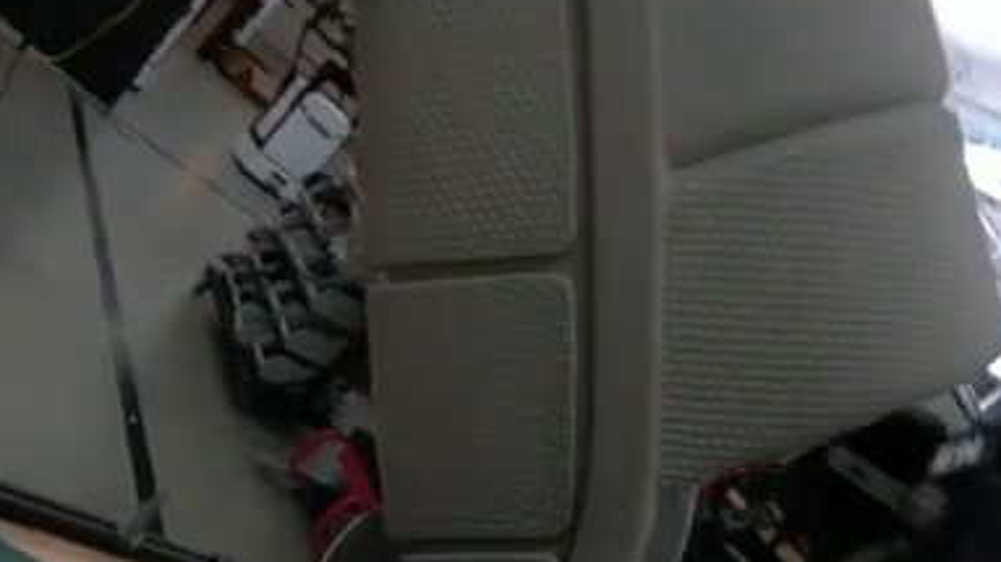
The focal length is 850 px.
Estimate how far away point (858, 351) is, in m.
0.079
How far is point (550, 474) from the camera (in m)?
0.081
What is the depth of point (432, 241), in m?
0.080
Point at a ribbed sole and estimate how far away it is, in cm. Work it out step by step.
Location: (474, 317)
Opposite edges: (377, 401), (994, 348)
Size in the image = √((994 − 377)² + (401 − 348)²) = 619 px
Physical size ≈ 5.9 cm
Depth = focal length × physical size ÷ size in the image = 850 × 5.9 ÷ 619 = 8.1 cm
